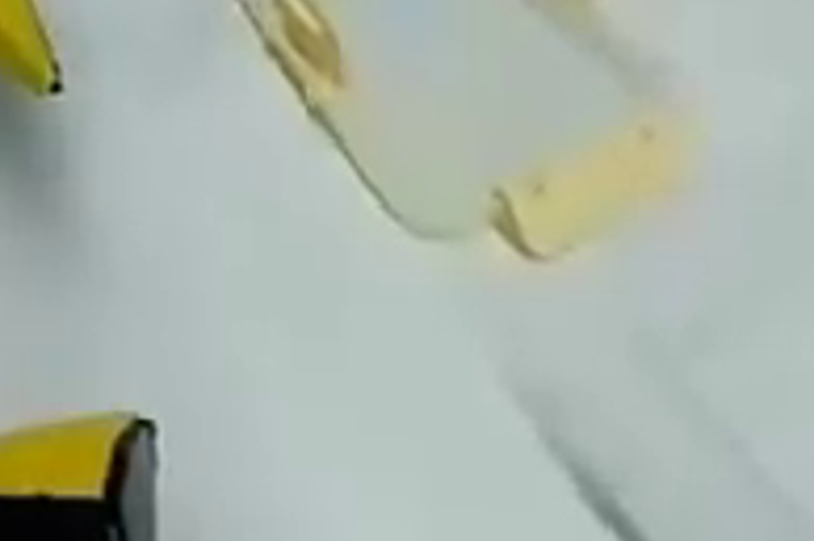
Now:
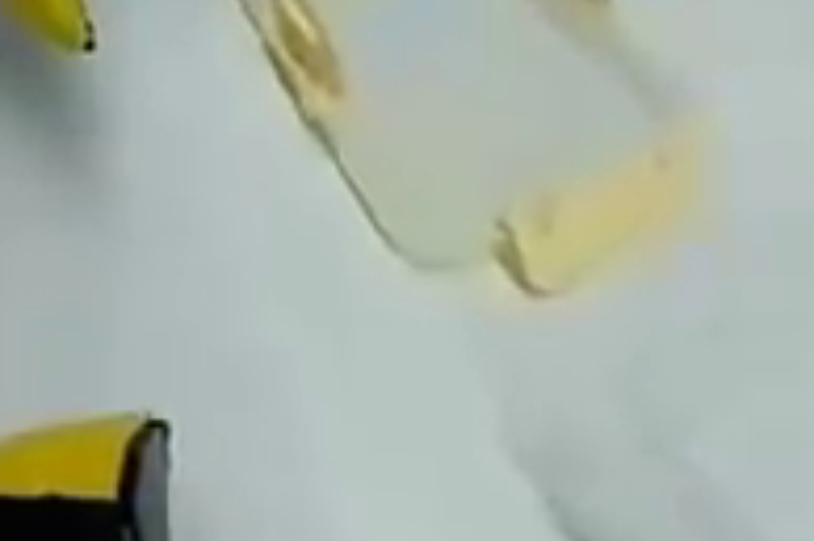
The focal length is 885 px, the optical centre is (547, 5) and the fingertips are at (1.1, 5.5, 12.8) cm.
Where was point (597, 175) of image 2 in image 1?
[585, 149]
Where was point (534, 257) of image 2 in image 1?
[530, 225]
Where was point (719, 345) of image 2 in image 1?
[708, 300]
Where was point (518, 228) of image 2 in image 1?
[513, 198]
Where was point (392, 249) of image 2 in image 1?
[395, 220]
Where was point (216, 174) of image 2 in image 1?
[224, 162]
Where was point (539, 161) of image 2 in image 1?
[529, 138]
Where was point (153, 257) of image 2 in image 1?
[167, 241]
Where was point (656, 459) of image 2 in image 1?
[654, 402]
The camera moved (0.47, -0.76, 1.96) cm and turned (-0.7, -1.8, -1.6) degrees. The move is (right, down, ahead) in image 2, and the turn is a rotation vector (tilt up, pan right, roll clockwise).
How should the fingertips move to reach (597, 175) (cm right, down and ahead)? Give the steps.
Match in image 1: (585, 149)
Lens distortion: small
With the camera's turn undone = (585, 149) rotated by (0.7, 1.8, 1.6) degrees = (609, 140)
Shift in y = 140 − 175 = -35 px
Pixels from centre = 140 − 5 = 135 px
Depth = (focal length × move down − pixels from centre × move ahead) / shift = (885 × (-0.76) − 135 × 1.96) / (-35) = (-672.6 − 264.6) / (-35) = -937.2 / (-35) = 26.8 cm
Right of the camera = (x − centre x) × depth / focal length = (597 − 547) × 26.8 / 885 = 1.5 cm
Down from the camera = (y − centre y) × depth / focal length = (175 − 5) × 26.8 / 885 = 5.1 cm
Offset = (right, down, depth) − fingertips = (1.5, 5.1, 26.8) − (1.1, 5.5, 12.8) = (0.4, -0.4, 14.0) cm
Between the fingers? no
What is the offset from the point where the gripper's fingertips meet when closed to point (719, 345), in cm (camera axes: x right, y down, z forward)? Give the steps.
Match in image 1: (708, 300)
Lens distortion: too large to triangulate
Estimated depth ≈ 21.6 cm
Right of the camera ≈ 4.5 cm
Down from the camera ≈ 8.9 cm
Offset = (right, down, depth) − fingertips = (4.5, 8.9, 21.6) − (1.1, 5.5, 12.8) = (3.4, 3.4, 8.8) cm
Between the fingers? no
